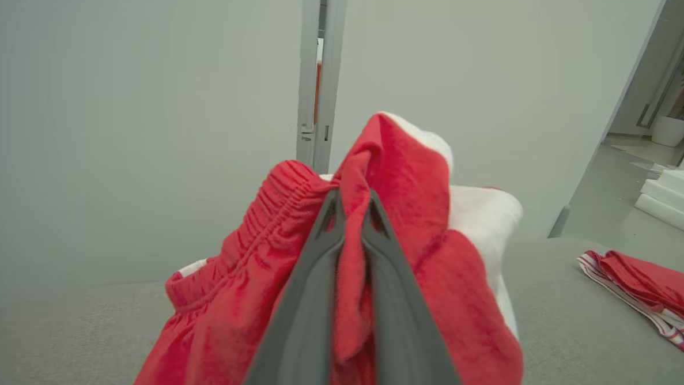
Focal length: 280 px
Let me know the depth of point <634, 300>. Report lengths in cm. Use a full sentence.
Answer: From the viewpoint of this photo, point <634, 300> is 39.1 cm away.
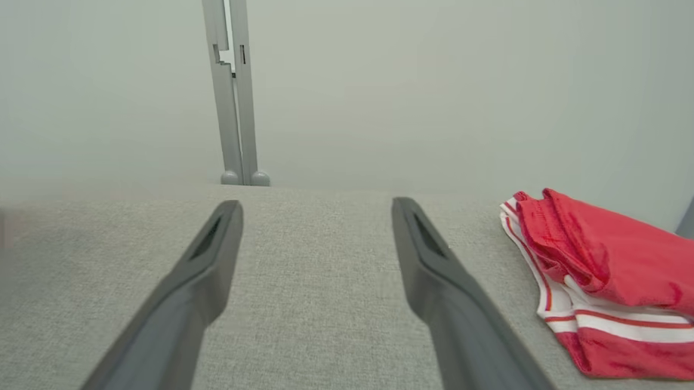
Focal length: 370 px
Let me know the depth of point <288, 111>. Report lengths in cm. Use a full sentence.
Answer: From the viewpoint of this photo, point <288, 111> is 73.4 cm away.
